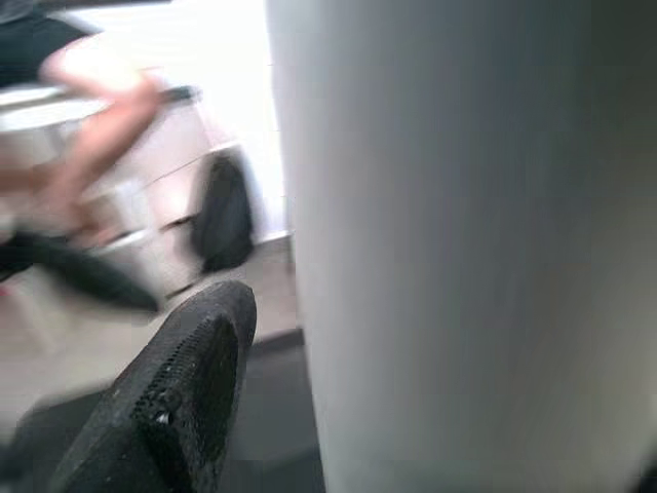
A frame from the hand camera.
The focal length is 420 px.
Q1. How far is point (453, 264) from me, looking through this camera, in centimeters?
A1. roughly 4.5 cm

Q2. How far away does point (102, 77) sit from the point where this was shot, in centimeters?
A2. roughly 83.9 cm

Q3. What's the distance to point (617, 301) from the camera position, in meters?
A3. roughly 0.046 m

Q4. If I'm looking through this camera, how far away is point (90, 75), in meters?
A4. roughly 0.837 m

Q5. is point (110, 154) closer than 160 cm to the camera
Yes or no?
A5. yes

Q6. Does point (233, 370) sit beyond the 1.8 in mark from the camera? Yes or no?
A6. yes

